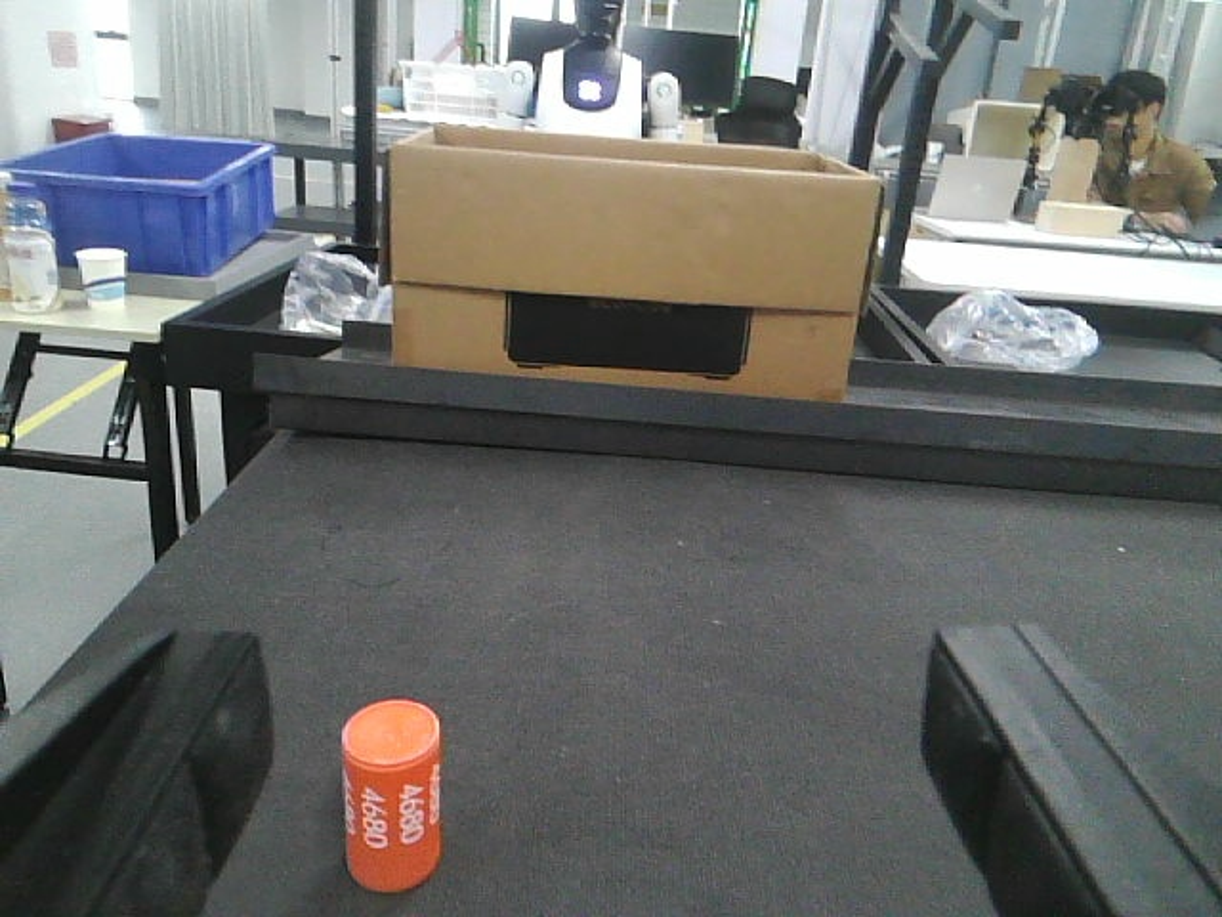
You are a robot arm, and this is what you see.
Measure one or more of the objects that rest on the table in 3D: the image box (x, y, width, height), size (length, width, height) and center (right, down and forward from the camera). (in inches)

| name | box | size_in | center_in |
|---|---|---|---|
| orange cylindrical bottle | [342, 699, 99, 193] | [1.7, 1.6, 3.2] | [-4.2, 6.6, 18.3] |

